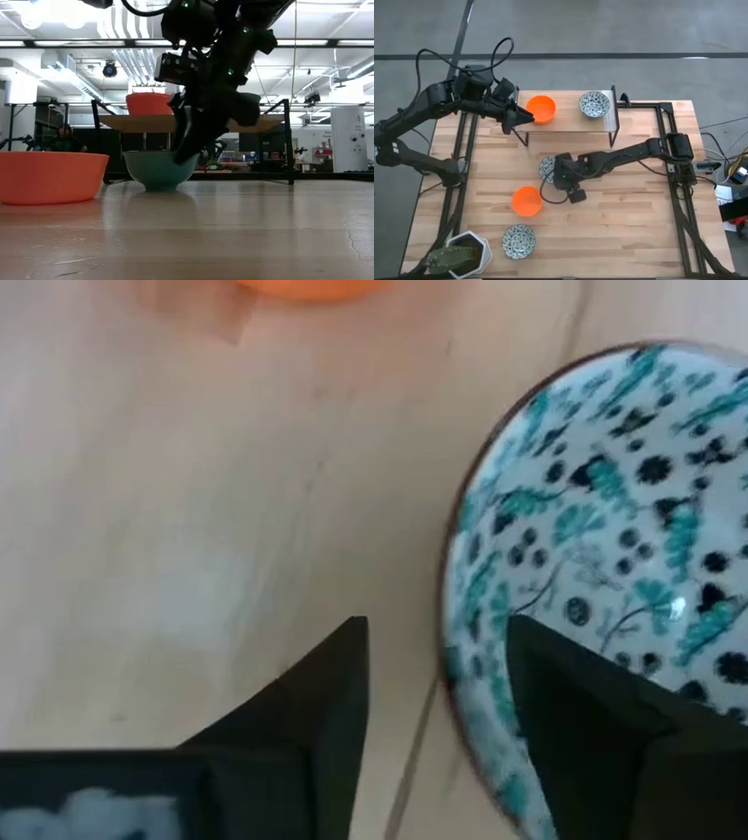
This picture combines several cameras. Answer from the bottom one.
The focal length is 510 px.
### What's the length of the vector from point (429, 472) to the teal-patterned white ceramic mini bowl at pixel (671, 561)?
8.0cm.

### Calculate the distance from point (446, 622) to point (600, 800).
3.9cm.

### the depth at the teal-patterned white ceramic mini bowl at pixel (671, 561)?
15.2cm.

### distance camera point (600, 800)
6.7cm.

